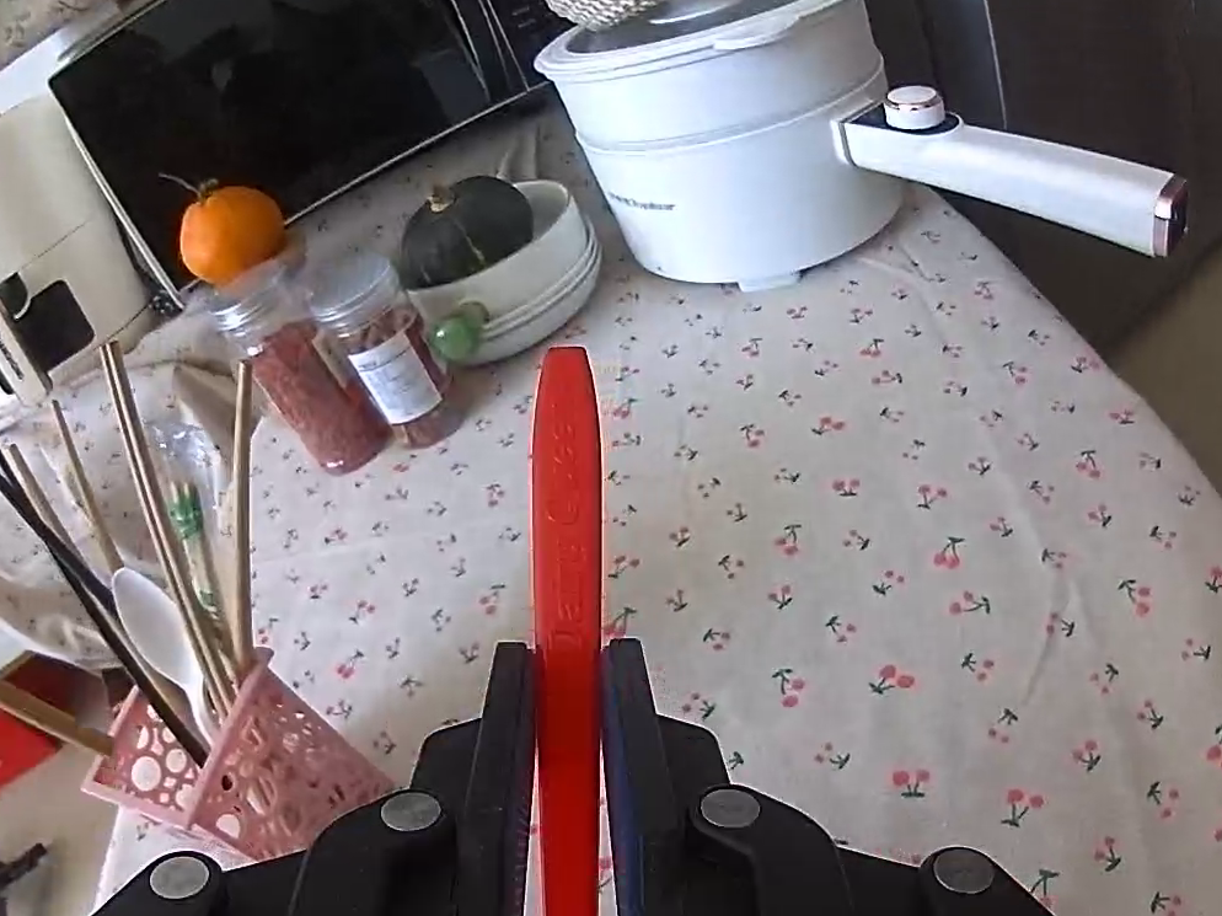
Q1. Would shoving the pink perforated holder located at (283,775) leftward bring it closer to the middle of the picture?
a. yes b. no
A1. b.

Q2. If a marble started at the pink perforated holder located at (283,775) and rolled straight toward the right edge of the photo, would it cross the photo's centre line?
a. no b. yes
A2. b.

